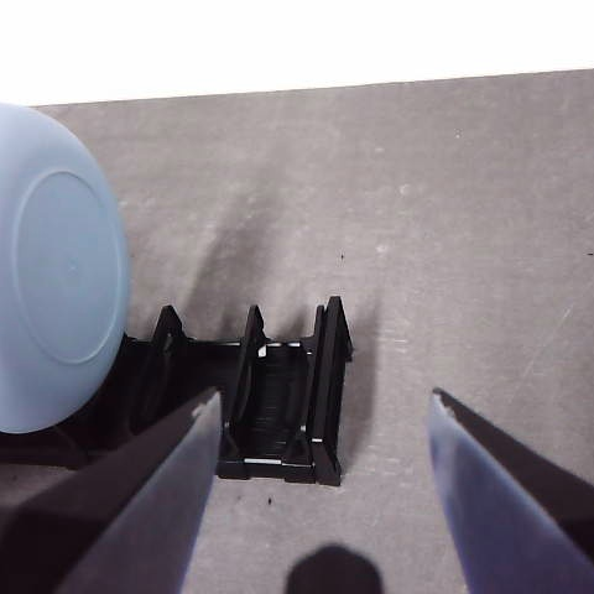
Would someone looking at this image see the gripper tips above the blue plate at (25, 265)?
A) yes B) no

B

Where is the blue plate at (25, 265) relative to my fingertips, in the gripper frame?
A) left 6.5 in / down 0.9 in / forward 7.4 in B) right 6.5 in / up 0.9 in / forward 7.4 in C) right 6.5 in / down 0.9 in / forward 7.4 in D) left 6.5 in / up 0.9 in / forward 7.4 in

A

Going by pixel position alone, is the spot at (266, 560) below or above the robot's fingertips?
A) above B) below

B

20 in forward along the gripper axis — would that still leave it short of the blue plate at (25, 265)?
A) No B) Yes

A

